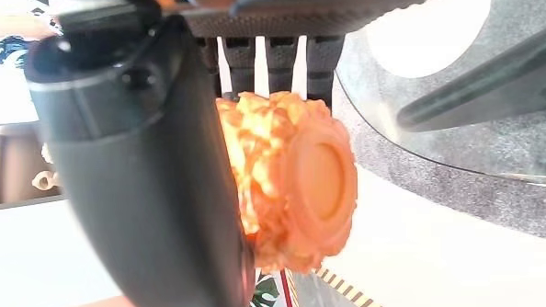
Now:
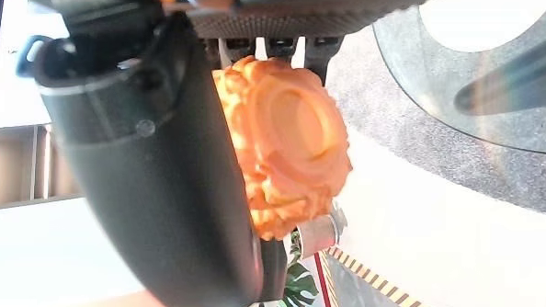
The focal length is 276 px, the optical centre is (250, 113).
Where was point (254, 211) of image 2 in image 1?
hidden
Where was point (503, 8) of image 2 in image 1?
[445, 33]
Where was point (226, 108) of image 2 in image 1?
hidden
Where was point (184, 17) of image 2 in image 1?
on the gripper
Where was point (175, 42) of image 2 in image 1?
on the gripper
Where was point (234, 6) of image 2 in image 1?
on the gripper
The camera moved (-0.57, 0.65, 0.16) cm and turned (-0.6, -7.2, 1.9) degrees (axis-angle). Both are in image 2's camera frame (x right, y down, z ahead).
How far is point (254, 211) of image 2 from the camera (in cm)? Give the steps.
In image 1: hidden, so can't triangulate
Depth by eye ≈ 12.3 cm
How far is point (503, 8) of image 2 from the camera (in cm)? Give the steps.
In image 1: (445, 33)
Lens distortion: small
Corrected for the turn = (445, 33) rotated by (0.6, 7.2, -1.9) degrees = (500, 13)
Shift in y = 13 - 8 = 5 px, too small to triangulate
Depth by eye ≈ 31.3 cm
